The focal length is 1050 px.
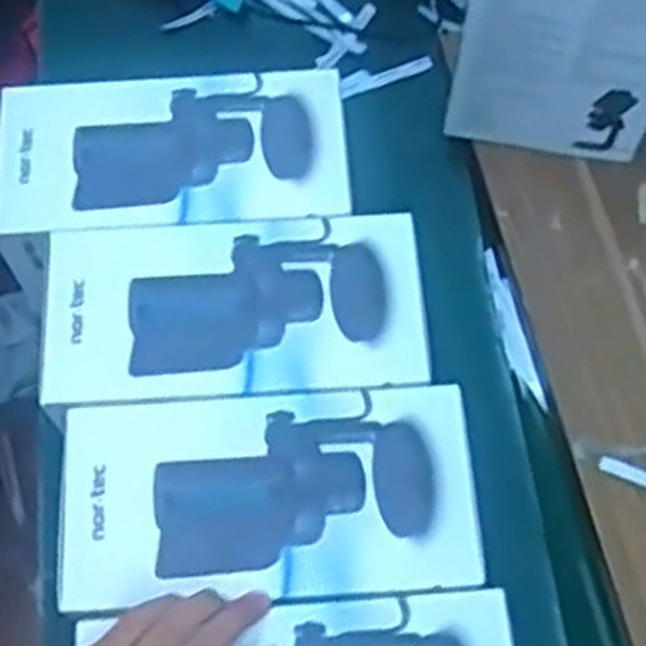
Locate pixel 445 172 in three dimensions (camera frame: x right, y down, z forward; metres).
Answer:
(0.099, -0.122, 0.849)

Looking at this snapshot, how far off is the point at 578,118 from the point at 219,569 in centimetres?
42.7

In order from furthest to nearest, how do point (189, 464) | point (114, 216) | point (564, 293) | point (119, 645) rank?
1. point (564, 293)
2. point (114, 216)
3. point (189, 464)
4. point (119, 645)

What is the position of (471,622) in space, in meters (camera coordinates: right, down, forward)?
(0.079, 0.159, 0.569)

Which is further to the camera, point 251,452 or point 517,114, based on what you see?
point 517,114

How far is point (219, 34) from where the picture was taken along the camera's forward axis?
90.5 centimetres

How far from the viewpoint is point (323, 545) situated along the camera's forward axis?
0.58 meters

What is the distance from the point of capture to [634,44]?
0.69 meters

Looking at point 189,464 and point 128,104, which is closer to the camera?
point 189,464

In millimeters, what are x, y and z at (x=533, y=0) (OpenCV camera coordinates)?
(137, -211, 679)

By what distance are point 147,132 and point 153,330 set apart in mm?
141

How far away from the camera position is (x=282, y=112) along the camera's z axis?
0.70 meters

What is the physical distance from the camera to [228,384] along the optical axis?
2.037ft

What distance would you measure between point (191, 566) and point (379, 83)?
0.47 metres

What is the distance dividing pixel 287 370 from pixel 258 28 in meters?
0.40

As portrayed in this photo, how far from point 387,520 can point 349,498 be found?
2.5 cm

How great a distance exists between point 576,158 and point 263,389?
0.35 m

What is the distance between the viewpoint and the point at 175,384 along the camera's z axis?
62.3 centimetres

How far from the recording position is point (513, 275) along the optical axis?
0.79 metres

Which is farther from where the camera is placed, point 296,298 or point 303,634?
point 296,298

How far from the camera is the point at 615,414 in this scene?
0.73 m

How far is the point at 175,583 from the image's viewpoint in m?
0.57

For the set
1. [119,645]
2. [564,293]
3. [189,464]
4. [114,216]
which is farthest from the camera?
[564,293]
